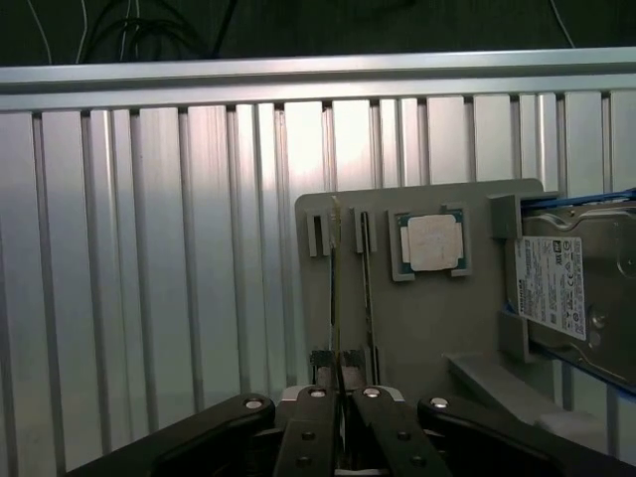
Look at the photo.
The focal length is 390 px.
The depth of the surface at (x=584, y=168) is 13 inches.
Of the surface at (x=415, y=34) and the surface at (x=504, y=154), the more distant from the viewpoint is the surface at (x=415, y=34).
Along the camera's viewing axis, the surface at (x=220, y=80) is 13 inches out.
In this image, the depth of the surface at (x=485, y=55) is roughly 13 inches.
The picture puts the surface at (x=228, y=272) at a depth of 13 inches.
